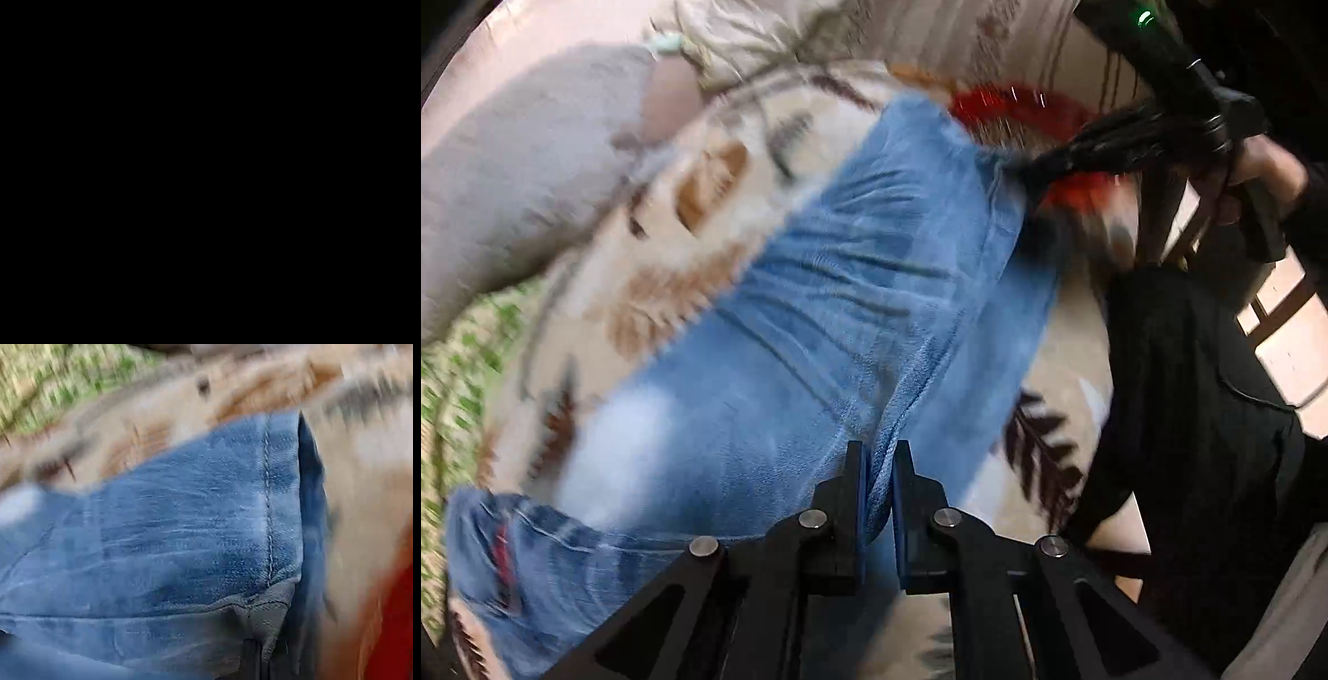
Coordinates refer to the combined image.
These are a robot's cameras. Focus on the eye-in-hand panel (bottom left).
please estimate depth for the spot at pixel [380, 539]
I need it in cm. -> 18.6 cm
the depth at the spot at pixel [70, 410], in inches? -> 23.3 in
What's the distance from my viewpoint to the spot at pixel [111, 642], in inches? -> 5.7 in
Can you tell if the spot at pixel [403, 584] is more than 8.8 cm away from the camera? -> yes
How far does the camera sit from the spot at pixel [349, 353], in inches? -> 14.8 in
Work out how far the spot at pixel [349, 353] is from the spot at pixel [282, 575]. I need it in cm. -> 38.3 cm
